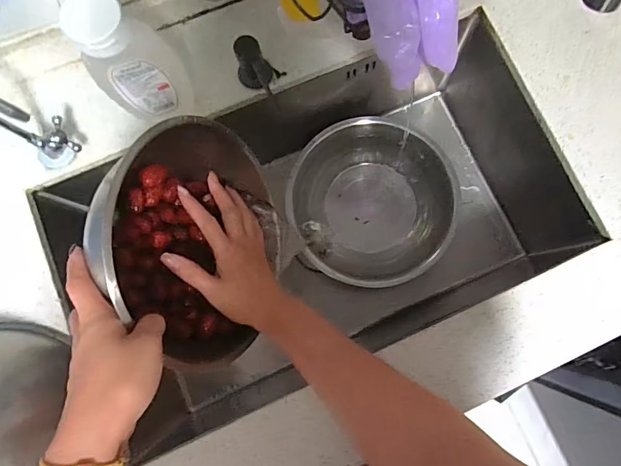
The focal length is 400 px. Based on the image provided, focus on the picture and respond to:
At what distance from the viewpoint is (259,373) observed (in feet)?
2.264

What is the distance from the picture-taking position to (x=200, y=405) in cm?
67.5

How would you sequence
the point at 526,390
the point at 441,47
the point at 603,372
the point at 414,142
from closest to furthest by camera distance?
the point at 441,47
the point at 414,142
the point at 603,372
the point at 526,390

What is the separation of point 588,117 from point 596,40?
0.347 feet

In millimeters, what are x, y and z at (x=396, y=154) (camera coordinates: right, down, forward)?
(149, -134, 673)

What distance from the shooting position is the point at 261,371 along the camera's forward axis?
2.266ft

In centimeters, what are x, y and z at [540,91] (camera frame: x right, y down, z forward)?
(29.8, -18.3, 49.2)

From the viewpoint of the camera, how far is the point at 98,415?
10.34 inches

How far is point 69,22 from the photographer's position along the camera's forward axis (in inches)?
14.41

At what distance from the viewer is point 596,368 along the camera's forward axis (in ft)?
2.898

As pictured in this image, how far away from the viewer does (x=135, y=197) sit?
430 mm

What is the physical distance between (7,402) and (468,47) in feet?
2.470

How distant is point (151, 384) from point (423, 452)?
20.8cm

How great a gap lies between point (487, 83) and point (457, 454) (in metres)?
0.544

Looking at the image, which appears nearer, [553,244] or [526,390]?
[553,244]

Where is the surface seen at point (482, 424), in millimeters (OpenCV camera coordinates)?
(558, 618, 1269)

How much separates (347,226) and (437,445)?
1.423 ft

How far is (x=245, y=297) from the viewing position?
436mm

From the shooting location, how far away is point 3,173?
61.5cm

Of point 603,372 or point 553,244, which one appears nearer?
point 553,244

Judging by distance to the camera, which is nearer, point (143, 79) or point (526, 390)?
point (143, 79)

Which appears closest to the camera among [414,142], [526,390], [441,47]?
[441,47]

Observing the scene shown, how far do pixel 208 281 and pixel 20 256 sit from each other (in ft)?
1.297
